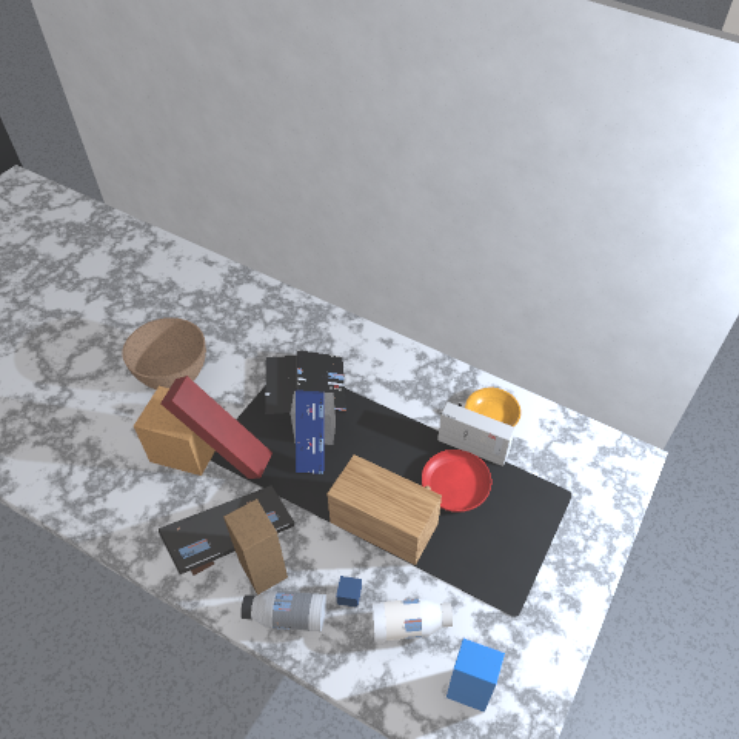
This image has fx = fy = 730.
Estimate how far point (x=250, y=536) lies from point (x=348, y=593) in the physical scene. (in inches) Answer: 6.4
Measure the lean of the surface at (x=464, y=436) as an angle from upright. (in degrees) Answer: 0
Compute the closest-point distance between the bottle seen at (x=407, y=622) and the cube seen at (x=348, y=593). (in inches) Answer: 0.8
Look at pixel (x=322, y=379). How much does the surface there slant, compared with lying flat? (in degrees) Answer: 19
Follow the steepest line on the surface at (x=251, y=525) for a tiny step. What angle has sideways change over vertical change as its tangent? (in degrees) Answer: 90
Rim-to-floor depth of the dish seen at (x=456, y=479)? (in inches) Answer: 0.6
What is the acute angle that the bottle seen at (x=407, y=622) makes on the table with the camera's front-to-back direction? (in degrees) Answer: 87
